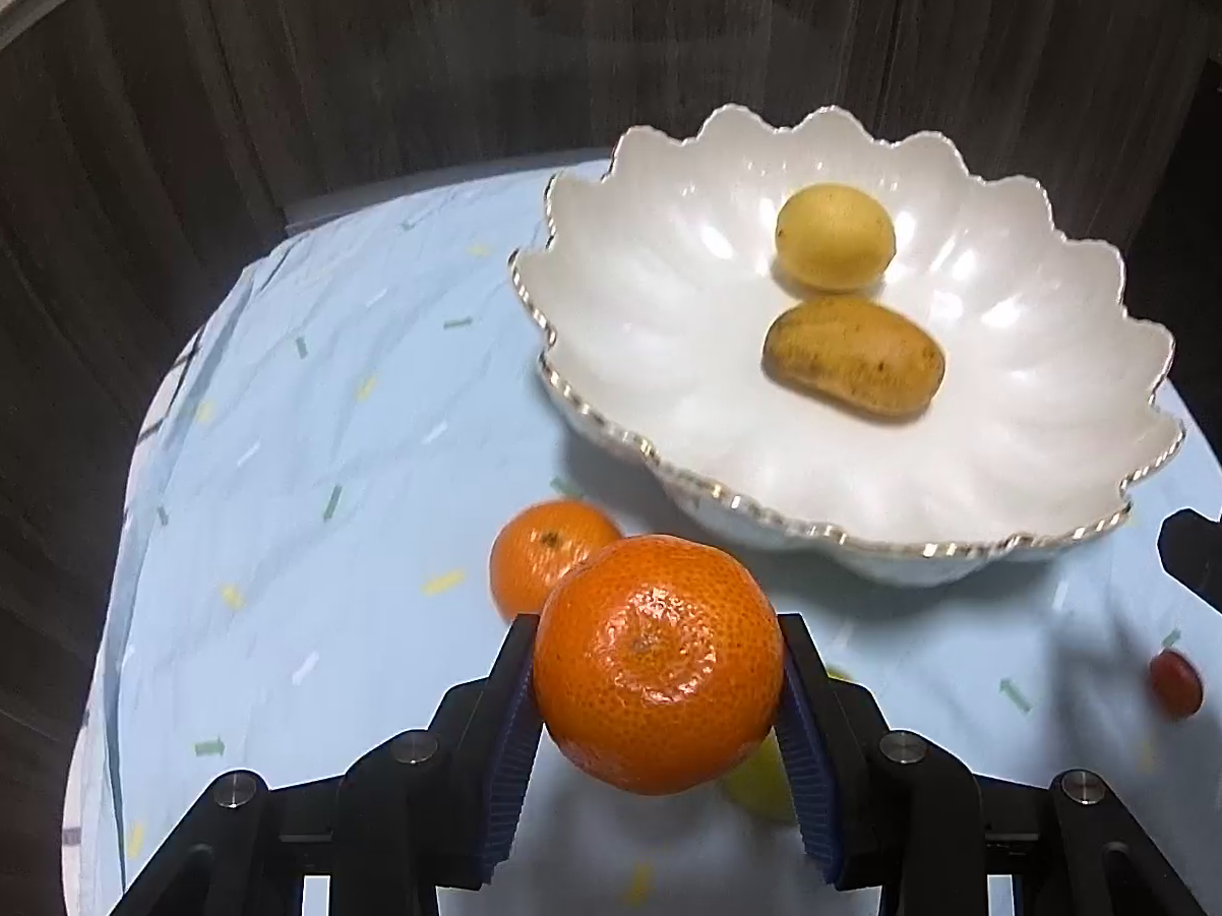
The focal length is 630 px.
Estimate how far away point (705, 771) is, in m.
0.092
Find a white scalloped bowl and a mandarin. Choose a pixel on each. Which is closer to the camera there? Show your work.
White scalloped bowl: at (655, 296), depth ≈ 29.3 cm
Mandarin: at (655, 645), depth ≈ 9.3 cm
Comparison: 9.3 < 29.3
Closer to the camera: mandarin
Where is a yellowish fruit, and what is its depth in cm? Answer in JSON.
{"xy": [836, 237], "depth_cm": 26.8}
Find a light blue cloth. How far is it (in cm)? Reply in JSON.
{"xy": [356, 425], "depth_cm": 26.2}
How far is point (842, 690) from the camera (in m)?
0.089
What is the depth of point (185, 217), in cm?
46.3
